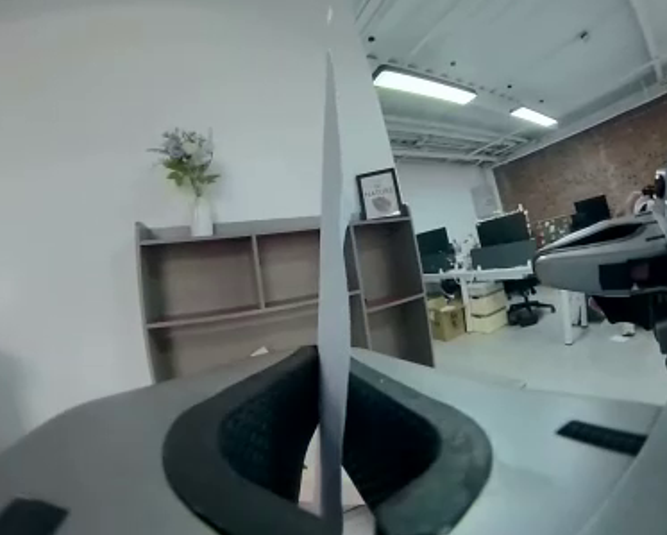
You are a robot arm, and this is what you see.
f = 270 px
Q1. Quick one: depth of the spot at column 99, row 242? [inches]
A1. Around 26.5in.

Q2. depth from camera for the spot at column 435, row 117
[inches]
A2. Around 144.6in.

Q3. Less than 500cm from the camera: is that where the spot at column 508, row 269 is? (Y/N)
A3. Y.

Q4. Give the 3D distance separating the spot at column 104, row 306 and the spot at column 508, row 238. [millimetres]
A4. Around 3369mm.

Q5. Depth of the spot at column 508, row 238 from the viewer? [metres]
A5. Around 2.732m.

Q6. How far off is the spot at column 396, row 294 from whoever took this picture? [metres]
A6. Around 1.088m.

